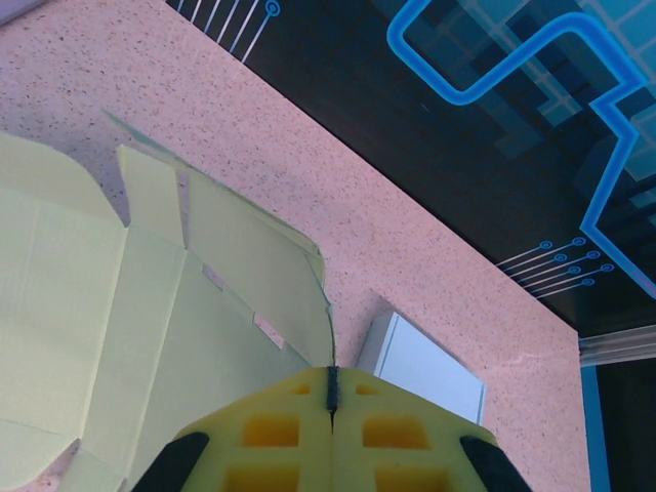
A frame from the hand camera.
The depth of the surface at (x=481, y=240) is 0.632 metres.
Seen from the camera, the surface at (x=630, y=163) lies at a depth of 0.468 metres.
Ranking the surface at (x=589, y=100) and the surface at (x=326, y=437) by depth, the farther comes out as the surface at (x=589, y=100).
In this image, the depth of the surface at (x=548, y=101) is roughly 0.441 metres.
